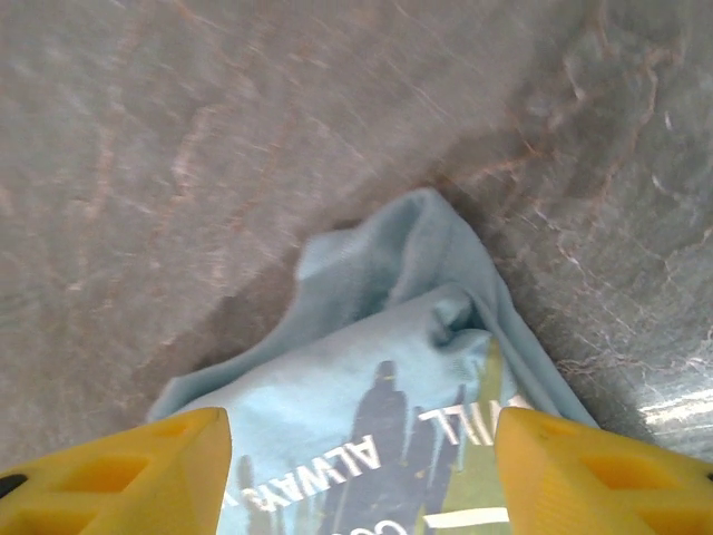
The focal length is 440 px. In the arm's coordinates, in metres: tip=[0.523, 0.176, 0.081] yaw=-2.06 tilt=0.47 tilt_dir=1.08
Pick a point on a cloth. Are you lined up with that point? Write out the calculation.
Cloth: pixel (364, 406)
Where the gripper would land: (417, 344)
Gap right in the image: about -0.015 m
Gap up in the image: about -0.027 m
Image right, in the arm's axes = (cos(yaw), sin(yaw)) = (cos(-2.06), sin(-2.06)) = (-0.470, -0.883)
Image up, in the arm's axes = (-sin(yaw), cos(yaw)) = (0.883, -0.470)
Move = gap right * image right + gap up * image up = -0.015 * (-0.470, -0.883) + (-0.027) * (0.883, -0.470) = (-0.017, 0.026) m
Goal = tip + move = (0.523, 0.176) + (-0.017, 0.026) = (0.506, 0.202) m
Distance to move = sqrt((-0.017)^2 + 0.026^2) = 0.031 m
Lined up (within 0.02 m)? 0.031 >= 0.02, so no
